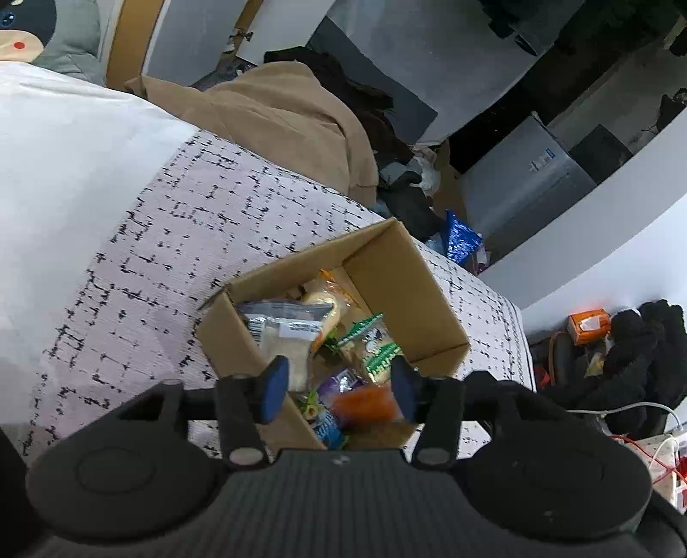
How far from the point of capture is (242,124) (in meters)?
0.470

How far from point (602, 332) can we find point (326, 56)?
1601 millimetres

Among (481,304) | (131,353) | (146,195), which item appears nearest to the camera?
(131,353)

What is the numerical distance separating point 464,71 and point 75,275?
1.855 m

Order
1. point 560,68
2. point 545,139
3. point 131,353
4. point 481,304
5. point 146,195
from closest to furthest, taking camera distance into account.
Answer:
1. point 131,353
2. point 146,195
3. point 481,304
4. point 545,139
5. point 560,68

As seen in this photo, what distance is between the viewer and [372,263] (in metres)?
0.332

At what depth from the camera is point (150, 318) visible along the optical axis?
8.75 inches

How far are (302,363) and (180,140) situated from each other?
1.021ft

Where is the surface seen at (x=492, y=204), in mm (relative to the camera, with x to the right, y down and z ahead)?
(661, -356, 1241)

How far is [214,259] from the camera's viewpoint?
0.280 metres

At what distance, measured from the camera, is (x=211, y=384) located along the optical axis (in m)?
0.230

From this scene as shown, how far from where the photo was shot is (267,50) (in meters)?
1.268

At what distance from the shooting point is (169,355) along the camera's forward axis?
217 mm

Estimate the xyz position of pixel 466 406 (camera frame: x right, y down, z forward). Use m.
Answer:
(0.039, 0.036, 0.087)

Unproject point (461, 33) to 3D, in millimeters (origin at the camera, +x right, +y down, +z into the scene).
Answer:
(626, -1305, 1166)

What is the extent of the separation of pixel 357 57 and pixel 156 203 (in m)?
1.559

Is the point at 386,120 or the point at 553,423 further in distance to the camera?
the point at 386,120

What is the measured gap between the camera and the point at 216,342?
197 millimetres

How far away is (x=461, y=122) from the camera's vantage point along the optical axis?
1588 mm

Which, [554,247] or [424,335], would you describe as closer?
[424,335]

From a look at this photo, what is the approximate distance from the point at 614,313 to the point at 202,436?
46.62 inches

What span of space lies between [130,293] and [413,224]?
3.893 ft

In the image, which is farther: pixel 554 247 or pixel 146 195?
pixel 554 247
